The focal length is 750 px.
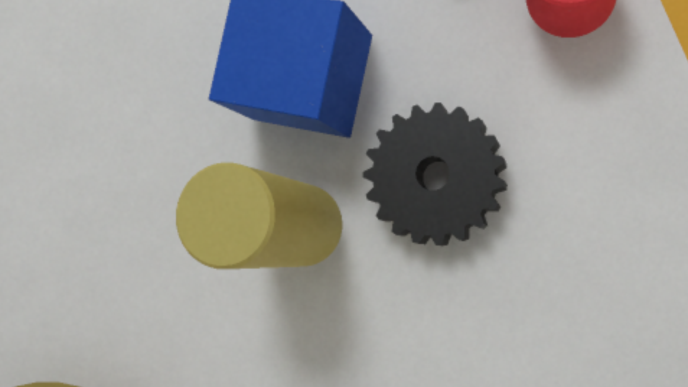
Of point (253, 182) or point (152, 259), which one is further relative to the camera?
point (152, 259)

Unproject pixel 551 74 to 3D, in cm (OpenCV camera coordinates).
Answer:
(8.8, -5.0, 31.4)

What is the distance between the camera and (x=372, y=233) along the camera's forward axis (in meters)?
0.330

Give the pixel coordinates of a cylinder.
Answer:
(256,220)

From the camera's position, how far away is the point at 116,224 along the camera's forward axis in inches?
14.38

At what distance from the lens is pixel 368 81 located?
33.6cm

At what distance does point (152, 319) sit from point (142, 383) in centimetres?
2.9

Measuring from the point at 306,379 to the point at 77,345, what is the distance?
115 mm

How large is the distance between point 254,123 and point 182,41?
56 mm

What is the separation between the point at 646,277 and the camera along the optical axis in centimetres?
29.7

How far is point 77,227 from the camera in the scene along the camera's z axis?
0.371 metres

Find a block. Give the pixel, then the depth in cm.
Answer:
(292, 61), 29.6 cm

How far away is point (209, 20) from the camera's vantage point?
361 mm

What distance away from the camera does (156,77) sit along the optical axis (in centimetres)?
36.6

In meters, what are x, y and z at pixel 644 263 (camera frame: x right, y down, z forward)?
(0.121, 0.028, 0.298)

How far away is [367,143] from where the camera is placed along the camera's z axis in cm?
33.4

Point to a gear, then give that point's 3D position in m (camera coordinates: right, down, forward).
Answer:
(414, 158), at (0.029, -0.015, 0.310)

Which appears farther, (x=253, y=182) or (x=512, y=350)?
(x=512, y=350)

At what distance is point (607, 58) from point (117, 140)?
0.229 m
